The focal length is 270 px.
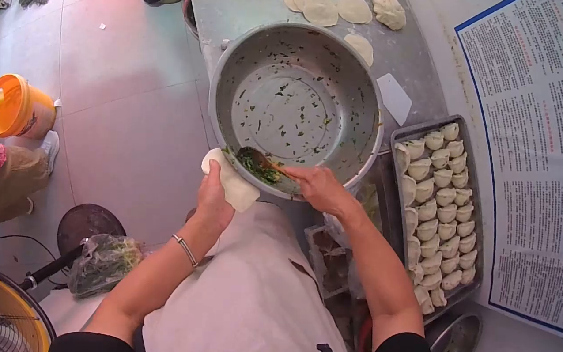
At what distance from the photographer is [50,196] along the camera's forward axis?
1056 millimetres

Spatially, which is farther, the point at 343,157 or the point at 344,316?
the point at 344,316

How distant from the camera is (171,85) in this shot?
1363 mm

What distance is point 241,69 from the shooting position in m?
0.612

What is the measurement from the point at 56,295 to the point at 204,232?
4.157 ft

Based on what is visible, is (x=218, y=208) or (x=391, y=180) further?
(x=391, y=180)

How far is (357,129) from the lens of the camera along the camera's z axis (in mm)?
666

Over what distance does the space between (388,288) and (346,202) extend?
0.160 m

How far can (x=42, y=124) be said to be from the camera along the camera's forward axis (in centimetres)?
94.4

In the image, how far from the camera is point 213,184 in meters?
0.441

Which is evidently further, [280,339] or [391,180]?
[391,180]

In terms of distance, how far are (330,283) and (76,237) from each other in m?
1.288

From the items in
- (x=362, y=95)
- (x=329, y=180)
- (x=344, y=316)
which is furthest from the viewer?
(x=344, y=316)

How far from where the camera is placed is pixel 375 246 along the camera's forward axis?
406 millimetres

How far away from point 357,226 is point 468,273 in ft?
2.308

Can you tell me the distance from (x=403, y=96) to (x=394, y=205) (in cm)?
33.4

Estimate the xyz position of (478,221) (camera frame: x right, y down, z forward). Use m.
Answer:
(0.694, 0.151, 0.760)

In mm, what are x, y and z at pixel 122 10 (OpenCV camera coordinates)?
(-858, -955, 1140)

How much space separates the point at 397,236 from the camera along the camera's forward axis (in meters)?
0.734

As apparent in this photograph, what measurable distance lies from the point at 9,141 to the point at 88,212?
2.353ft

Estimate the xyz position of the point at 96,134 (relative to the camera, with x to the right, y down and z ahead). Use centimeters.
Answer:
(-95.5, -22.4, 117.9)

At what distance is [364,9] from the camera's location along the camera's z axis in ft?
2.428

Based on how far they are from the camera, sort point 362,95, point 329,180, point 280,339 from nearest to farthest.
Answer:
point 280,339 → point 329,180 → point 362,95
